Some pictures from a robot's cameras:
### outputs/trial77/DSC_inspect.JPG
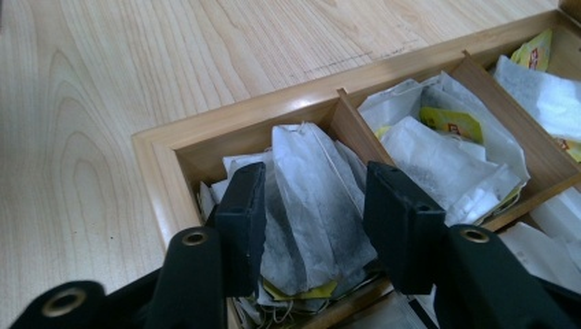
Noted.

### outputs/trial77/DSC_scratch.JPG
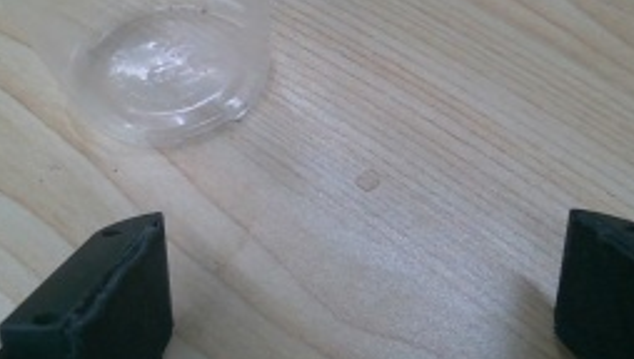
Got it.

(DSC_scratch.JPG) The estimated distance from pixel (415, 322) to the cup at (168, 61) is 8.6 centimetres.
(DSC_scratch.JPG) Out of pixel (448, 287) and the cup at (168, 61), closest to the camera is pixel (448, 287).
